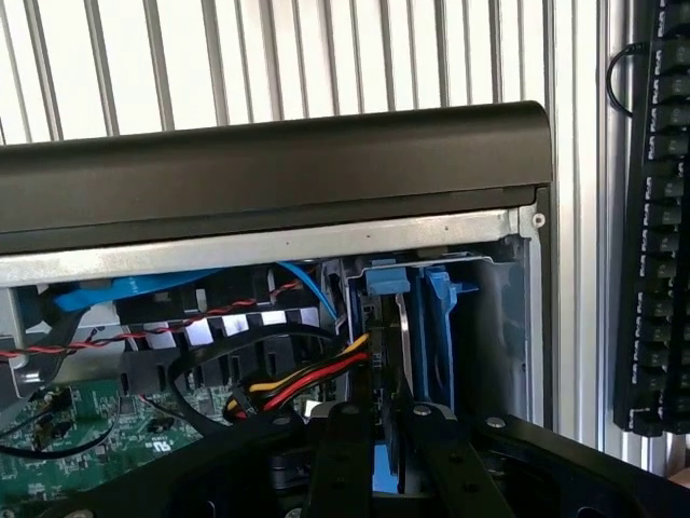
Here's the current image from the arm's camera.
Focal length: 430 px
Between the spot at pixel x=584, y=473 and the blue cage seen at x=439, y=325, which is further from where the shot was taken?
I'd go with the blue cage seen at x=439, y=325.
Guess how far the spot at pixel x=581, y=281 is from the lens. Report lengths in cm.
About 34.0 cm.
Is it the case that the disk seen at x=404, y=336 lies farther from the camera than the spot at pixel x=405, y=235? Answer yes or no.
yes
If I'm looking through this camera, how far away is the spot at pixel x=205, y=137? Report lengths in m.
Around 0.146 m.
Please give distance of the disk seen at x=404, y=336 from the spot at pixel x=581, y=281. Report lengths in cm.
Straight line: 23.2 cm.
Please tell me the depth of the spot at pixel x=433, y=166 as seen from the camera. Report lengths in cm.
The spot at pixel x=433, y=166 sits about 14.7 cm away.
